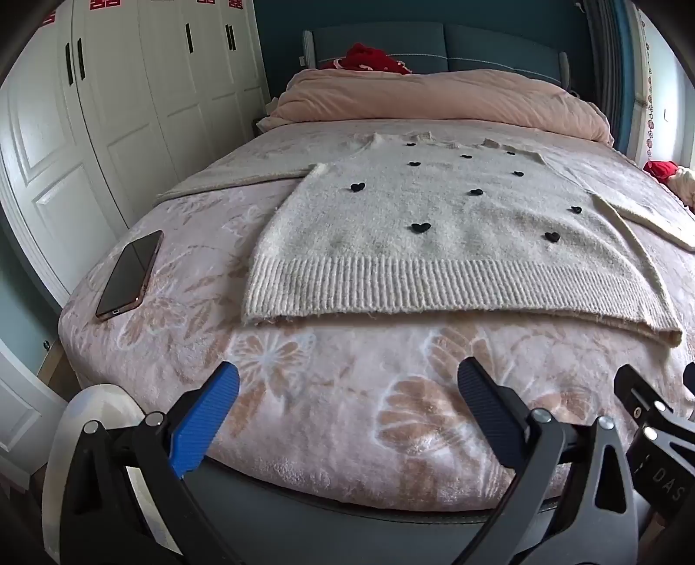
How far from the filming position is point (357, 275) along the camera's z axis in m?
0.23

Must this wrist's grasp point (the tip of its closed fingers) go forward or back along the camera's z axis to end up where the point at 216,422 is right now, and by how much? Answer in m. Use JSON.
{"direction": "back", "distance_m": 0.051}

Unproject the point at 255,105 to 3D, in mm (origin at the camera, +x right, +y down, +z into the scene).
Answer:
(-723, -1415, 1687)

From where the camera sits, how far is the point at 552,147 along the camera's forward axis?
1.962 feet

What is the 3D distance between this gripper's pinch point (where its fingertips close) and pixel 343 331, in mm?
66

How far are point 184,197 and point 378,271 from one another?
0.48m

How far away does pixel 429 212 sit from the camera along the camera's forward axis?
307 millimetres

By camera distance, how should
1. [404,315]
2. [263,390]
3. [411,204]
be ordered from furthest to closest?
[411,204]
[404,315]
[263,390]

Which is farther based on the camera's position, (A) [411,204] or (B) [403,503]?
(A) [411,204]

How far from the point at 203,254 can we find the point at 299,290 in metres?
0.16

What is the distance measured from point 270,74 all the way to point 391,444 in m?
2.55

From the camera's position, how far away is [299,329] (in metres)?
0.20

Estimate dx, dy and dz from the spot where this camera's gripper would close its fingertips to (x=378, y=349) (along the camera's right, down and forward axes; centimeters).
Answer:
(2.3, 1.2, 5.2)

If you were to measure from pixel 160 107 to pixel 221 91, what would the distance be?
56.5 centimetres

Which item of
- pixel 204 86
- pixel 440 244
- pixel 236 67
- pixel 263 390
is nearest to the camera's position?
pixel 263 390

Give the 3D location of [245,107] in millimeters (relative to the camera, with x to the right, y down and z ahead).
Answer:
(-758, -1323, 1580)

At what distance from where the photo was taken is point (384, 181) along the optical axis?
38.7 centimetres

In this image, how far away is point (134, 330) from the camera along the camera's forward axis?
216 mm

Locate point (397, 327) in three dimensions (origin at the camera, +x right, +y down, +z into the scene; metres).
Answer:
(0.038, 0.033, 0.193)

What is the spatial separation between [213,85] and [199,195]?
56.79 inches

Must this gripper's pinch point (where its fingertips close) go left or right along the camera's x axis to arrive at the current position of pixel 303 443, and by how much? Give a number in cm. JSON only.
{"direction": "left", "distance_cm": 2.6}

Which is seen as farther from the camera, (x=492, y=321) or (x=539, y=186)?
(x=539, y=186)

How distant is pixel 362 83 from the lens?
0.86 m

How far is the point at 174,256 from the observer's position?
308mm

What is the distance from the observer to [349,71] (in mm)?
1093

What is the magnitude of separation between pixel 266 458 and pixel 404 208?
0.989ft
